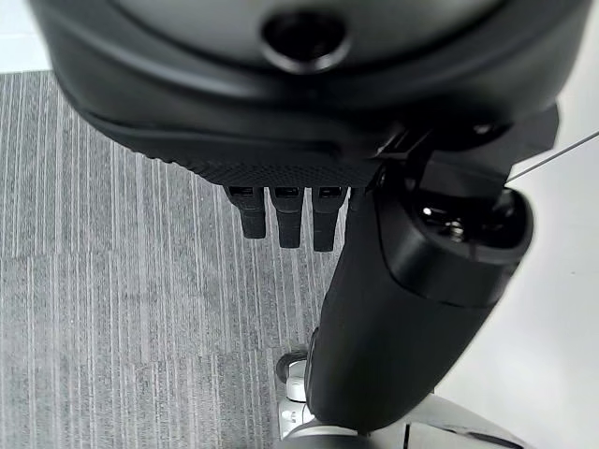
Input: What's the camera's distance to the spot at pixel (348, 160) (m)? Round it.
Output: Roughly 0.06 metres.
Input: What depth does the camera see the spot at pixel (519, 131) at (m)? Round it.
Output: About 0.05 metres.
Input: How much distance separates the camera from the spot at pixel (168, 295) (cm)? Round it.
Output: It's roughly 57 centimetres from the lens.
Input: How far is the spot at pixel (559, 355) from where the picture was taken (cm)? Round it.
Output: Depth: 30 centimetres.
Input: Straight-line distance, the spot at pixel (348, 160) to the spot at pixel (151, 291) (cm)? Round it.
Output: My estimate is 62 centimetres.
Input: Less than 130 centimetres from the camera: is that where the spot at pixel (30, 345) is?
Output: Yes.
